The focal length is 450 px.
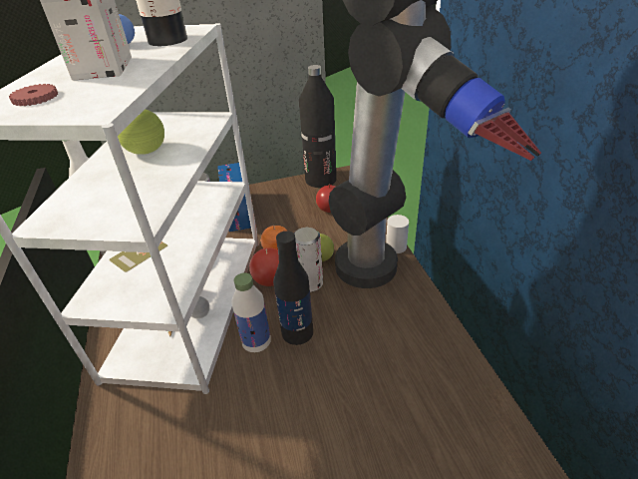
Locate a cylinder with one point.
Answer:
[398, 233]

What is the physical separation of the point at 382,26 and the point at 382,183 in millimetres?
275

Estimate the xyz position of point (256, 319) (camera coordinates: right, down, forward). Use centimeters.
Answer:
(-10.6, 13.7, 77.0)

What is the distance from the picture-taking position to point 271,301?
915 millimetres

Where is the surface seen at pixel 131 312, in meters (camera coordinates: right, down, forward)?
(-0.282, 0.110, 0.678)

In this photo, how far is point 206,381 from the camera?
765 mm

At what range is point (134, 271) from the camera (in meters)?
0.749

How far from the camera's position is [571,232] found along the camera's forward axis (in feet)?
2.803

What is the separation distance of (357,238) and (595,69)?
485 millimetres

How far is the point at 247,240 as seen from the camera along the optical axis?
1.045 m

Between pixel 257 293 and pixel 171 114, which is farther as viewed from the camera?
pixel 171 114

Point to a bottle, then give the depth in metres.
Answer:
[250,314], 0.757 metres

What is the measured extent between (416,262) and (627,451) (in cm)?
51.7

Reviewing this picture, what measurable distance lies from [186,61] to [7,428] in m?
0.629

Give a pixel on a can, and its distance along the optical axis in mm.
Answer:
[310,255], 864 mm

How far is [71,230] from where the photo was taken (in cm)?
58.6

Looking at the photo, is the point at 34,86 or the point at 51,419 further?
the point at 51,419

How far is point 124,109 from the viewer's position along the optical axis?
49.1 centimetres

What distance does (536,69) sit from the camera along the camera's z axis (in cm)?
85.2

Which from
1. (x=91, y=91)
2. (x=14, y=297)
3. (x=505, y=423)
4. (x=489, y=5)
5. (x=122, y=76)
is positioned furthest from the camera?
(x=489, y=5)
